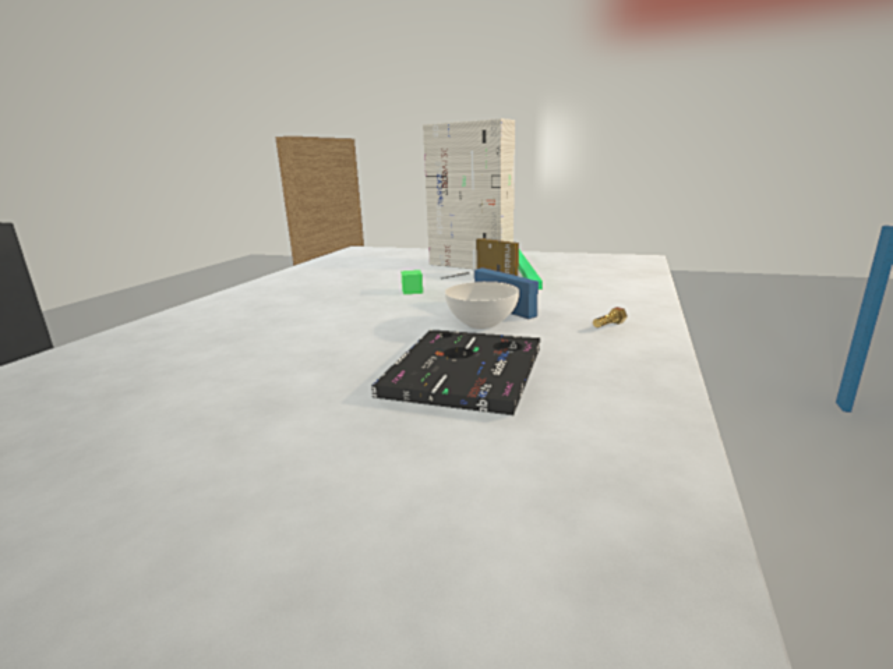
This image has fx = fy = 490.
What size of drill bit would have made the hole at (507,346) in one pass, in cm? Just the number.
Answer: 3.1
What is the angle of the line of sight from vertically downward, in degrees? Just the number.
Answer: 70
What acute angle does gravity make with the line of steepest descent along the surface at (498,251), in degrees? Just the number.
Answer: 0
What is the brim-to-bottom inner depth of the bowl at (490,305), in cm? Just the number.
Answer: 3.5
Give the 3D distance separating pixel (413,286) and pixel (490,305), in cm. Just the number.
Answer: 22.4
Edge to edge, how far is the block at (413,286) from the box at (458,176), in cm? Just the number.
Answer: 15.8
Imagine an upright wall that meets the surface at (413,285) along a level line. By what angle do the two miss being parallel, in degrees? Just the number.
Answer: 0
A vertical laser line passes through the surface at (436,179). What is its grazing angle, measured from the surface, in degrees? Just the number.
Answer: 0
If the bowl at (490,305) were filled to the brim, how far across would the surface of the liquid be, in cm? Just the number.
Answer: 8.9
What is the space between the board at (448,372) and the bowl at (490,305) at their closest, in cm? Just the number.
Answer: 3.0
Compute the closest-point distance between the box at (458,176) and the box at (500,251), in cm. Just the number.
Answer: 2.3
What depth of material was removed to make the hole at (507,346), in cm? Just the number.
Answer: 0.8
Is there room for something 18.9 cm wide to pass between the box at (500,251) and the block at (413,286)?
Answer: No
